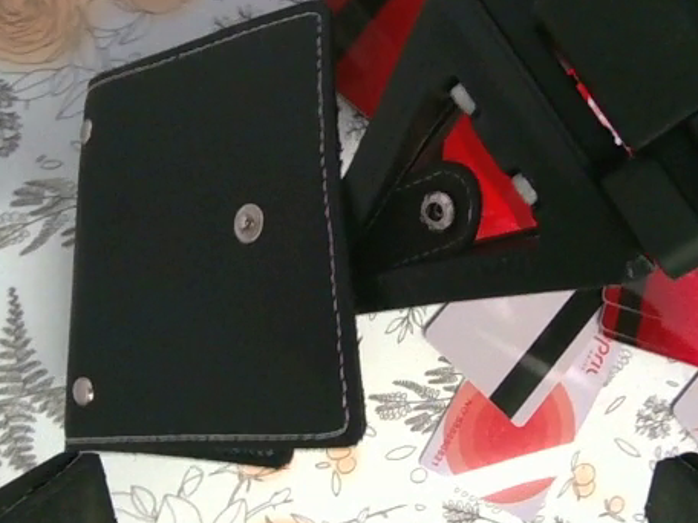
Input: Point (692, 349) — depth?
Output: Close to 0.264 m.
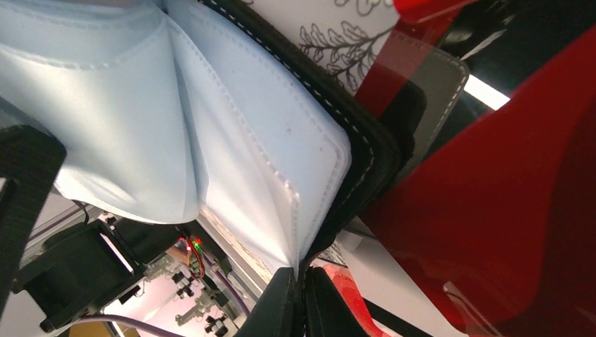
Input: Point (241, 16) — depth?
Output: Close to 0.065 m.
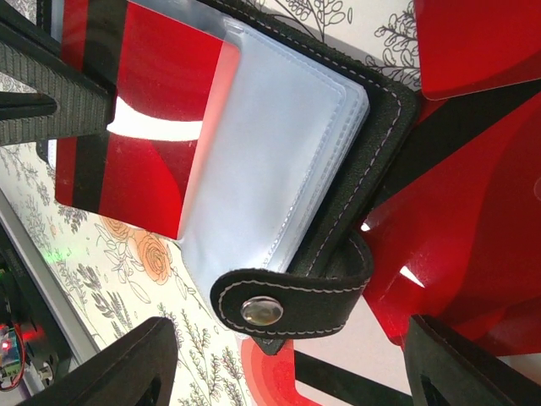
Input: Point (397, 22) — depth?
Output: Close to 0.090 m.
